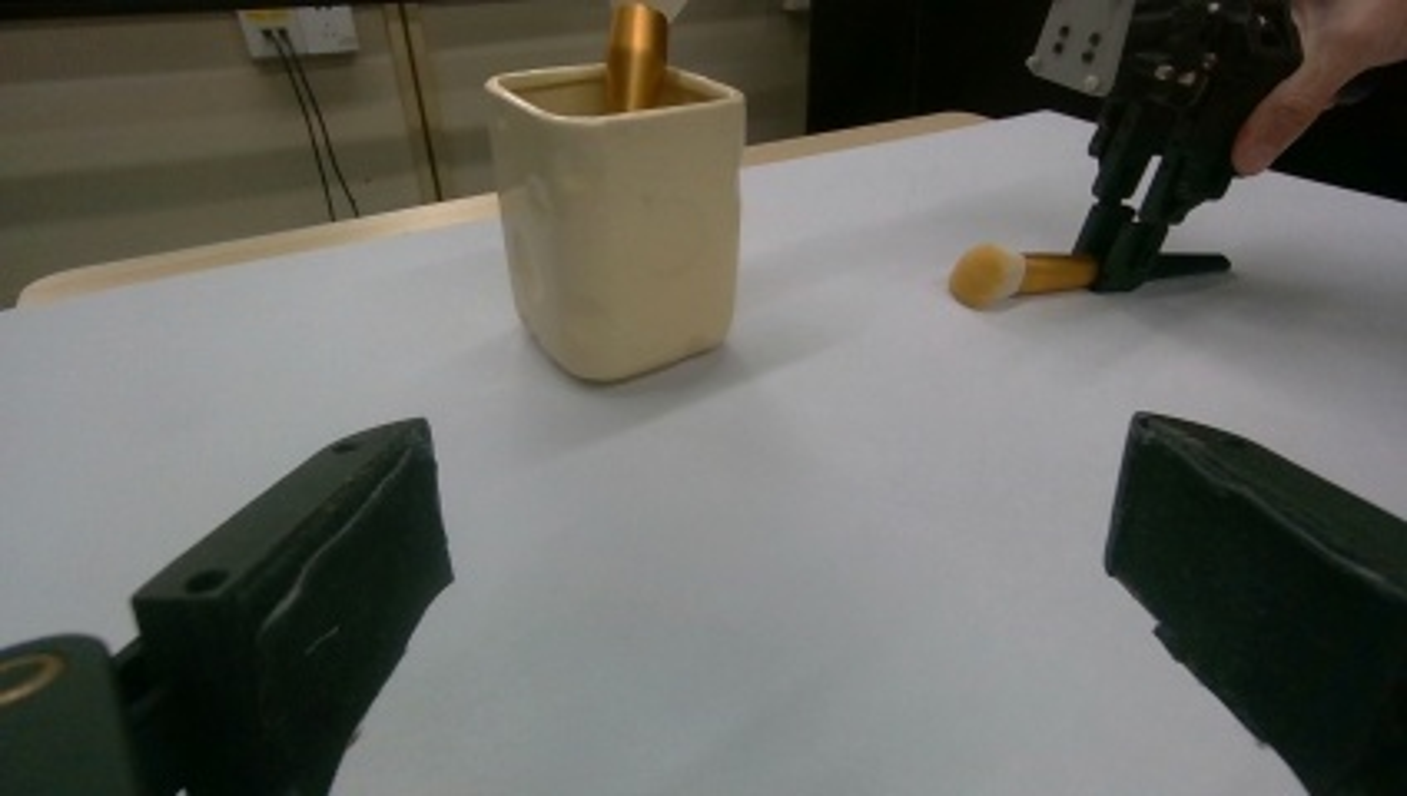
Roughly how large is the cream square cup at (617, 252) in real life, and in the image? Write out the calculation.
Physical size ~ 10.1 cm
Edge pixels: (617, 114), (617, 376)
Apparent size = 376 - 114 = 262 px
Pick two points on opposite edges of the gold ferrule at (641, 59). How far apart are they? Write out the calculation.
Physical size ~ 2.2 cm
Edge pixels: (608, 56), (664, 61)
Apparent size = sqrt((664 - 608)**2 + (61 - 56)**2) = 56 px
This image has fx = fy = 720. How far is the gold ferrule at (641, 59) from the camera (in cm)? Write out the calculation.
Depth = focal length * physical size / apparent size = 720 * 2.2 / 56 = 28.3 cm
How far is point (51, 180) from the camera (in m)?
1.107
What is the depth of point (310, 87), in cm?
125.2
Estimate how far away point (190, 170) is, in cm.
120.4
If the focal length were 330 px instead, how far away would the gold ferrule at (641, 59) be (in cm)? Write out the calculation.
Depth = focal length * physical size / apparent size = 330 * 2.2 / 56 = 13.0 cm
